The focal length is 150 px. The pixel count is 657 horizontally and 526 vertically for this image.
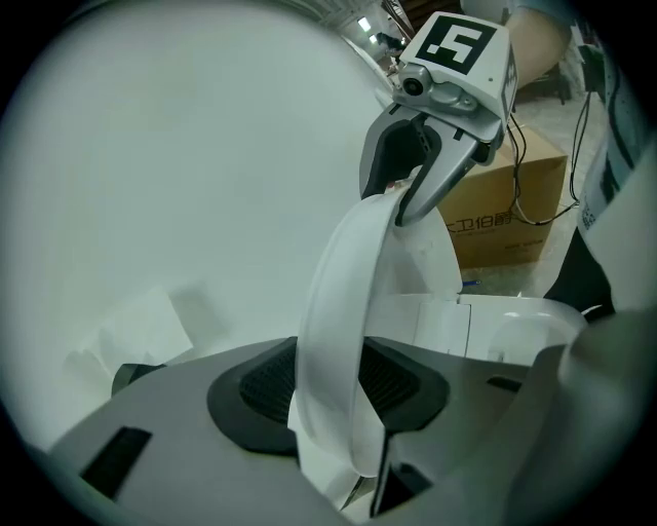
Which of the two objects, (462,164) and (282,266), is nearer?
(462,164)

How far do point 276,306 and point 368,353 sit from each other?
11.03 inches

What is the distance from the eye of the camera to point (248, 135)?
0.295 meters

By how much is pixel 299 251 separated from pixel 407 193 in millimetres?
292

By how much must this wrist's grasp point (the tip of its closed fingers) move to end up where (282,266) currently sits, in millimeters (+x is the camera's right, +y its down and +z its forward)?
(-112, -43, 230)

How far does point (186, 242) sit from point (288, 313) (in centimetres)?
25.0

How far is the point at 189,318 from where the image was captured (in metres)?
0.203

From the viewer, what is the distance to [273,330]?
12.06 inches

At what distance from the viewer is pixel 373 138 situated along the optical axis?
13.6 cm

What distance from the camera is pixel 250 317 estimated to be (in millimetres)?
279

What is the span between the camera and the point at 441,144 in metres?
0.090

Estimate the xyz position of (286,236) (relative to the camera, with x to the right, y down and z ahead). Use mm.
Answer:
(-99, -59, 354)

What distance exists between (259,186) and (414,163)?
0.308 meters

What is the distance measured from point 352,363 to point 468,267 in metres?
1.102

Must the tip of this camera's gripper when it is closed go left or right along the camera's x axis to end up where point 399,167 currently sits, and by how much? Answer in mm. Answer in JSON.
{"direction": "right", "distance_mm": 73}

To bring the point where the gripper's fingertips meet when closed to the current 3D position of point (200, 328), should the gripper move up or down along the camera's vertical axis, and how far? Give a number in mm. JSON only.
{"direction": "down", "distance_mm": 62}

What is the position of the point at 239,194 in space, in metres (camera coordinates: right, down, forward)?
(-0.186, -0.140, 0.282)

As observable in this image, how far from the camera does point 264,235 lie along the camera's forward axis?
0.315m

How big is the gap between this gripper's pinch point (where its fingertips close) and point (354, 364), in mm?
40

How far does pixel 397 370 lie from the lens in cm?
5.5

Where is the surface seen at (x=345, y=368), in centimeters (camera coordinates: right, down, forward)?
(0.8, 5.6, 7.2)

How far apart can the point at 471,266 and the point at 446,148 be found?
3.371ft

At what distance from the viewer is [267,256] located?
317mm

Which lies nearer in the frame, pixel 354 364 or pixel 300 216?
pixel 354 364

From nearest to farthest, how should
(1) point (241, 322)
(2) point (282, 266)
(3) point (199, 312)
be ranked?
(3) point (199, 312) → (1) point (241, 322) → (2) point (282, 266)

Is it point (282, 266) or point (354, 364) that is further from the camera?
point (282, 266)

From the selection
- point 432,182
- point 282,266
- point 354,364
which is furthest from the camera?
point 282,266
